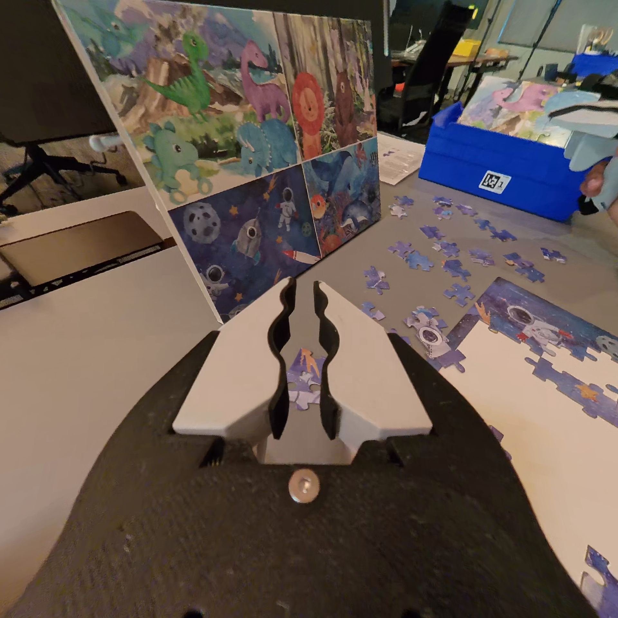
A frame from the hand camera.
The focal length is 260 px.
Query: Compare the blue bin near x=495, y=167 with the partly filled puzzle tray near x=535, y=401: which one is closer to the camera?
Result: The partly filled puzzle tray is nearer the lens.
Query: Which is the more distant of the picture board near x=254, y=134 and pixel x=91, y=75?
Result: The picture board near x=254, y=134 is farther.
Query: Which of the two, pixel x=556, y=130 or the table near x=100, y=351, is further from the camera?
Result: Probably pixel x=556, y=130.
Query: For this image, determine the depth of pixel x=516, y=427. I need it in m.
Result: It's roughly 0.211 m from the lens.
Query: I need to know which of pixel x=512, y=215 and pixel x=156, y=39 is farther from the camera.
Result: Pixel x=512, y=215 is farther.
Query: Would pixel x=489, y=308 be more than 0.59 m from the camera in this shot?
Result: no
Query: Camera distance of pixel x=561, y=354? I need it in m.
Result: Approximately 0.265 m.
